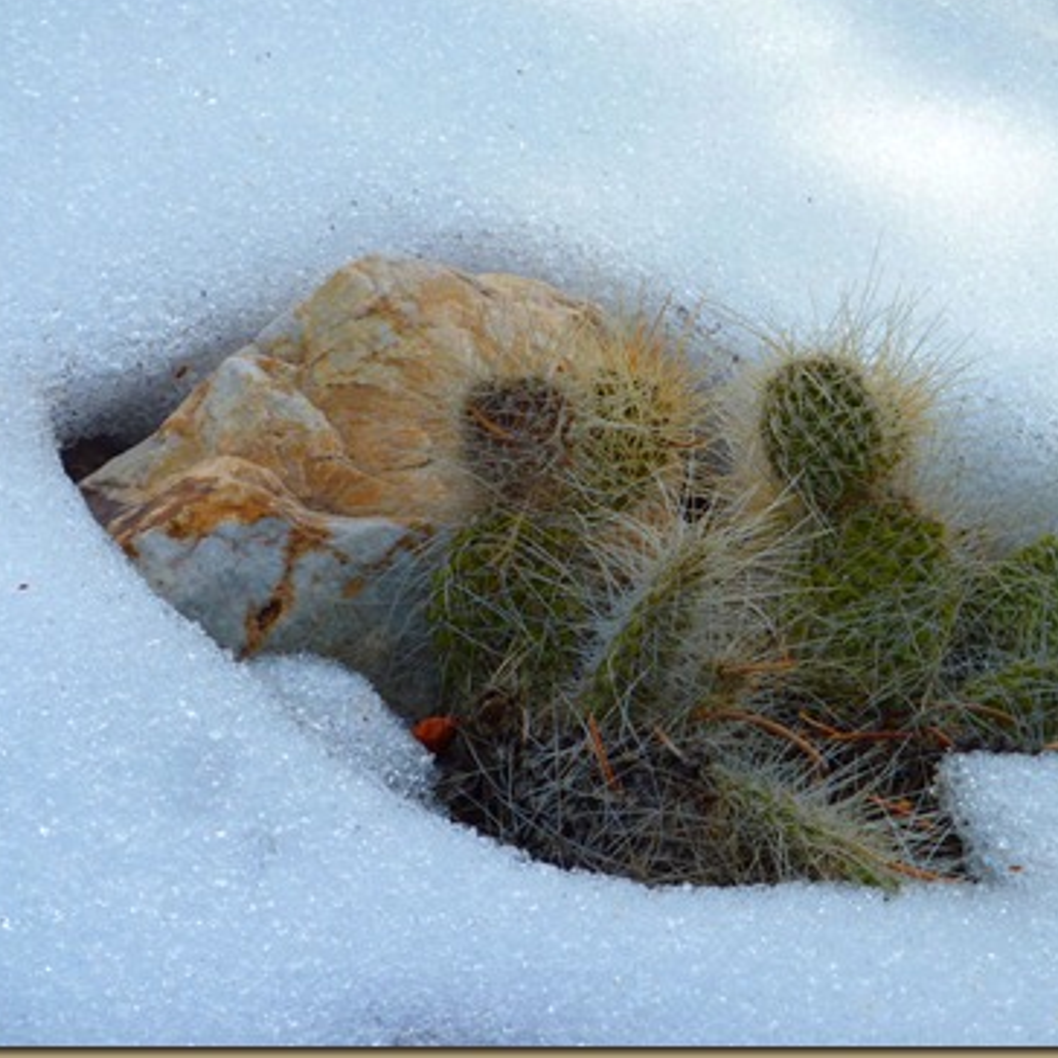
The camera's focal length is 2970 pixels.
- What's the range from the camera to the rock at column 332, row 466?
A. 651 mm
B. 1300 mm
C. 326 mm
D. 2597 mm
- B. 1300 mm
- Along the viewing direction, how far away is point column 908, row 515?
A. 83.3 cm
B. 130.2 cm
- B. 130.2 cm
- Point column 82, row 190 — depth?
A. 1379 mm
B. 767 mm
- A. 1379 mm
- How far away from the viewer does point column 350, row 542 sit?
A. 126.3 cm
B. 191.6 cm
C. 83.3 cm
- A. 126.3 cm
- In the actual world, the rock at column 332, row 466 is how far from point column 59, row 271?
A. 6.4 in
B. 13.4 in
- A. 6.4 in
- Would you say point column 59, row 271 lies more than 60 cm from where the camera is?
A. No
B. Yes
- B. Yes
